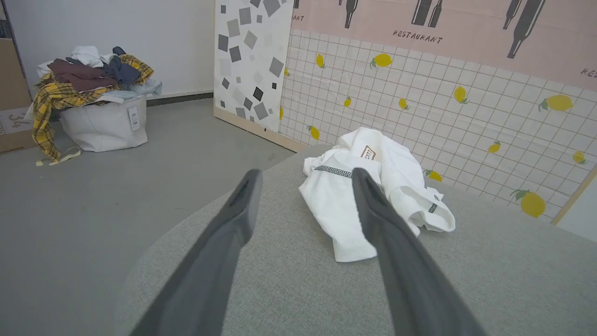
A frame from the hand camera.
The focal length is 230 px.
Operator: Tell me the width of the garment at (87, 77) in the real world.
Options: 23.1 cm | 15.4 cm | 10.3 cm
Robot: 10.3 cm
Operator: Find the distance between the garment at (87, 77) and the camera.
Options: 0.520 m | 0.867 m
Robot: 0.867 m
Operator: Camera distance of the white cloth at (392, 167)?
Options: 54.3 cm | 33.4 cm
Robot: 33.4 cm
